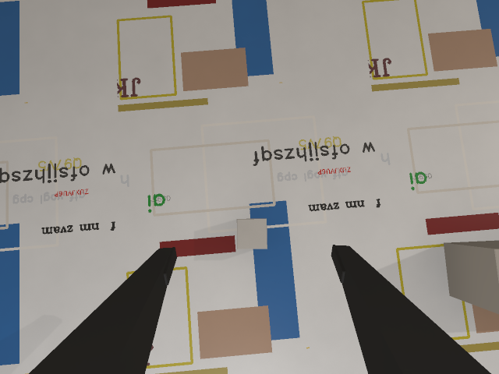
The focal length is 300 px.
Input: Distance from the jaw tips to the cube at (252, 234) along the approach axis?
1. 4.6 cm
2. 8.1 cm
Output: 2. 8.1 cm
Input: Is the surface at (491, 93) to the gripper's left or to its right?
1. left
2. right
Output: 2. right
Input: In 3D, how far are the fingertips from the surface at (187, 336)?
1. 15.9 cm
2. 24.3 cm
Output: 1. 15.9 cm
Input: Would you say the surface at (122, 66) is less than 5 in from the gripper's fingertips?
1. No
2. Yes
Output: 1. No
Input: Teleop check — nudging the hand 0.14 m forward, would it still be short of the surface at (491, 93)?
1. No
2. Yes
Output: 2. Yes
